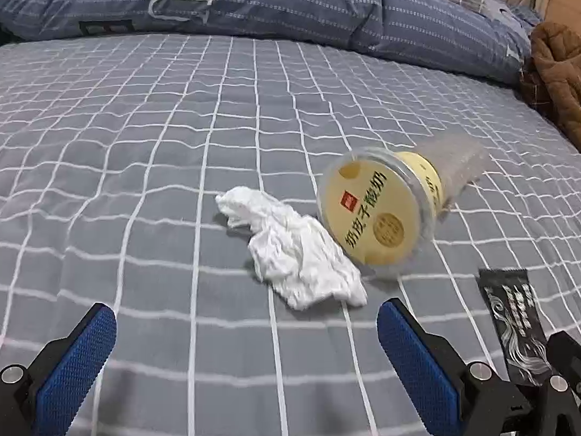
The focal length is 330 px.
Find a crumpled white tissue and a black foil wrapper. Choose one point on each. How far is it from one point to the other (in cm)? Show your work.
Crumpled white tissue: pixel (297, 255), depth: about 20.1 cm
Black foil wrapper: pixel (512, 315), depth: about 18.3 cm
Gap across the image: about 18.5 cm
Depth gap = 20.1 - 18.3 = 1.8 cm
Total distance = sqrt(gap across the image^2 + depth gap^2) = sqrt(18.5^2 + 1.8^2) = 18.6 cm
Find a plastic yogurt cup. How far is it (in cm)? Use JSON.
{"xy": [457, 165], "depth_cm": 26.9}
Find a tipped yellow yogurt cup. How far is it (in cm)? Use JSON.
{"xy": [382, 212], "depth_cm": 19.4}
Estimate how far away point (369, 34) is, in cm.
64.7
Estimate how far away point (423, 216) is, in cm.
17.4
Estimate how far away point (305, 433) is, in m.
0.14
